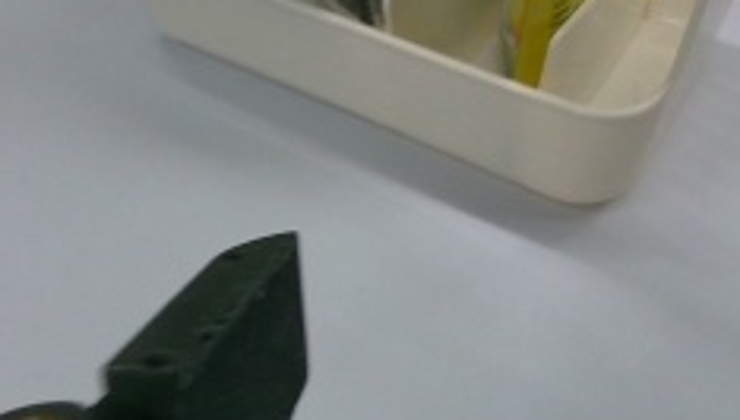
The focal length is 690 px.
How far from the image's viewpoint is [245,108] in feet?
0.895

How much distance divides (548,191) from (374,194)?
0.059 m

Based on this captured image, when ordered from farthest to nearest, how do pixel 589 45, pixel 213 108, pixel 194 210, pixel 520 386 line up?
1. pixel 213 108
2. pixel 194 210
3. pixel 589 45
4. pixel 520 386

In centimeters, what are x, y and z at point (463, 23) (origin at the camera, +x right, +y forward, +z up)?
(3.5, 25.4, 6.9)

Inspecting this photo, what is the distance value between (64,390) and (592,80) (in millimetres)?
195

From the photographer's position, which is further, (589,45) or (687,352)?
(589,45)

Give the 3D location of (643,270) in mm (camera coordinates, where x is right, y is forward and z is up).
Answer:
(87, 207, -19)

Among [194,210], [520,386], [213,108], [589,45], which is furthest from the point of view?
[213,108]

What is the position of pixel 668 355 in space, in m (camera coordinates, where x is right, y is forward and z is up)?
(0.086, 0.186, -0.042)

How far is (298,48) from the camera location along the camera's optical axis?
24.2 centimetres

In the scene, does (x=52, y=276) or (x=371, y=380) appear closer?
(x=371, y=380)

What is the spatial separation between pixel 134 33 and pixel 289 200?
0.407ft

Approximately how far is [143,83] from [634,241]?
0.197 m

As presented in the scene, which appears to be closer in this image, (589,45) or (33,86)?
(589,45)

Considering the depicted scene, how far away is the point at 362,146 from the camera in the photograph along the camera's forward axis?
0.254m

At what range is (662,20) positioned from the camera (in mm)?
282

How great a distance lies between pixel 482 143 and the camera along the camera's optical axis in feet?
0.719

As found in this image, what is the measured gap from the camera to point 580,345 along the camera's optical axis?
0.191 metres

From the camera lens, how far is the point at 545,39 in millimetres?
208

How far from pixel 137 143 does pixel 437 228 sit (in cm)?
11.5

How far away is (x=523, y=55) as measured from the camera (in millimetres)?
214

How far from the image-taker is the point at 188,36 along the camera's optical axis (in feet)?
0.939

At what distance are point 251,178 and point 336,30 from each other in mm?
62
